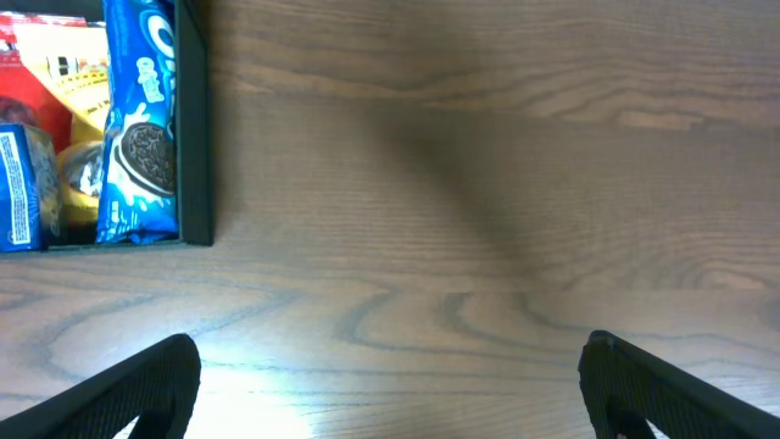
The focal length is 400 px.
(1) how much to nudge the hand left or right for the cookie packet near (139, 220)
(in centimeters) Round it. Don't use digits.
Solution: left fifteen centimetres
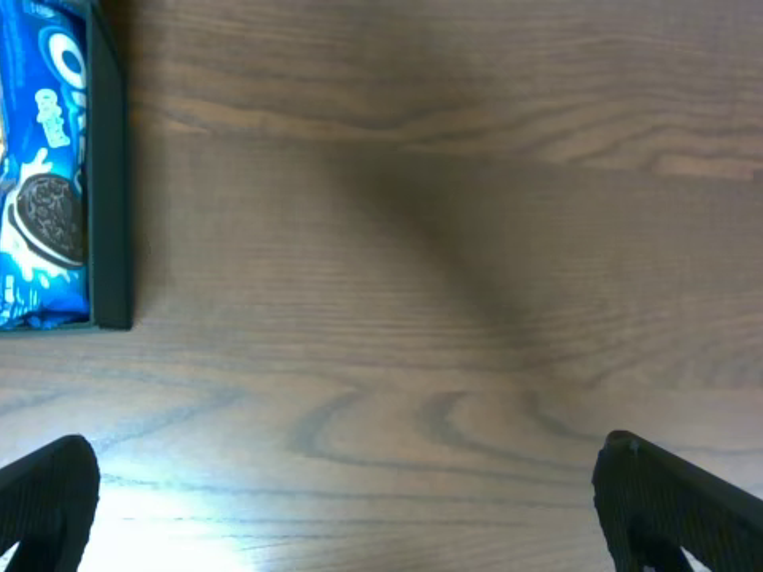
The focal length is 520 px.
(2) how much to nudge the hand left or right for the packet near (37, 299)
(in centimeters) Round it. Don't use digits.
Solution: left fourteen centimetres
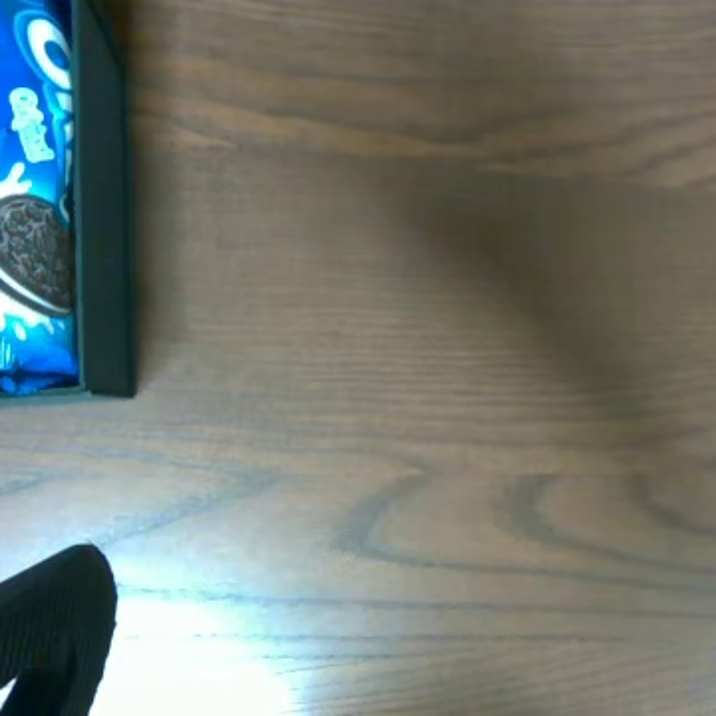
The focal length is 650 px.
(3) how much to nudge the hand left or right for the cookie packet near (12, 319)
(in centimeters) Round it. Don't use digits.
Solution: left fifteen centimetres
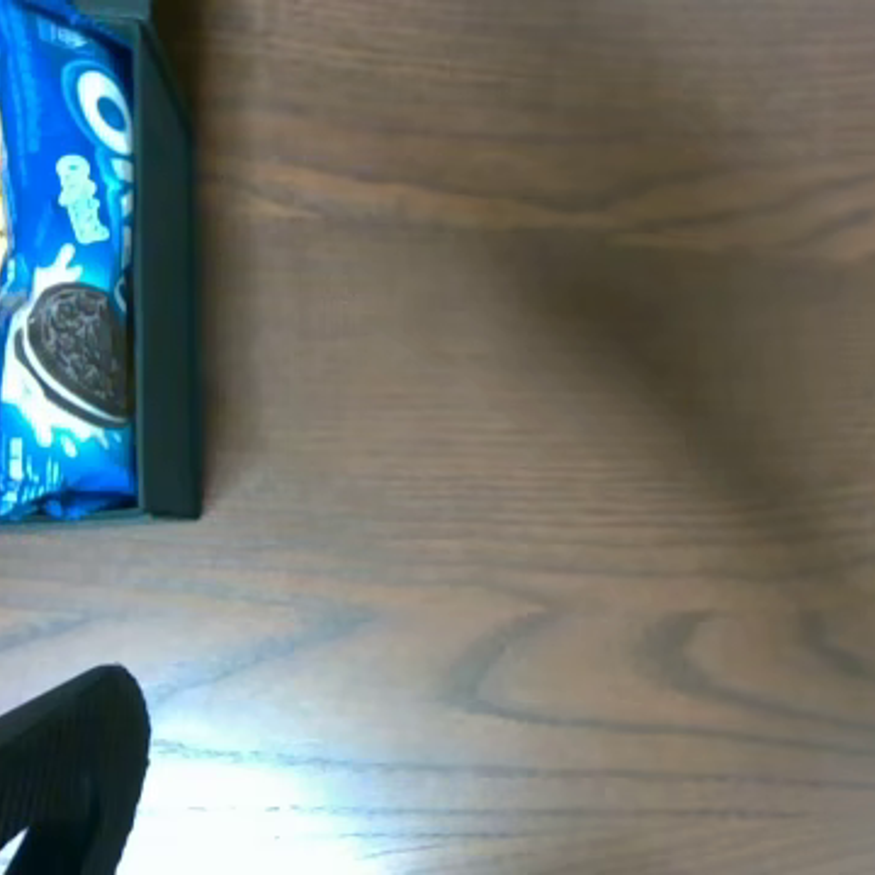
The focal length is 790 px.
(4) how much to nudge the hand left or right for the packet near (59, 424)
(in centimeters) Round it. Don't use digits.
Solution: left fourteen centimetres
